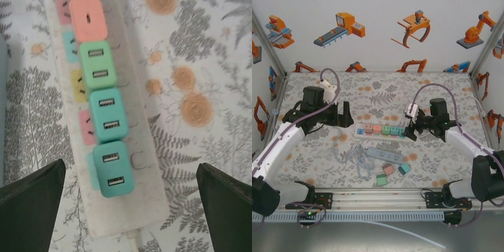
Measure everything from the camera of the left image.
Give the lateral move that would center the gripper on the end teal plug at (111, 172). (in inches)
0.6 in left

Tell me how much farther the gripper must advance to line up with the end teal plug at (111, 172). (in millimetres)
12 mm

